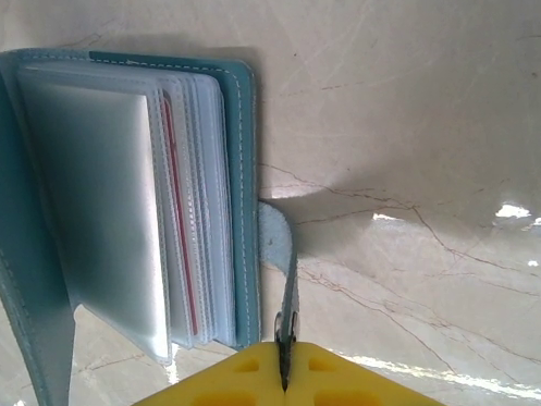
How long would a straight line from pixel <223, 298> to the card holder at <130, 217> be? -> It comes to 1.6in.
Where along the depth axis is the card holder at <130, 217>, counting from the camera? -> Maybe 4.7in.
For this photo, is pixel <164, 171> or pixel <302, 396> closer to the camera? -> The nearer one is pixel <302, 396>.
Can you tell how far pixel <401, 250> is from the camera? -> Pixel <401, 250> sits about 4.7in away.
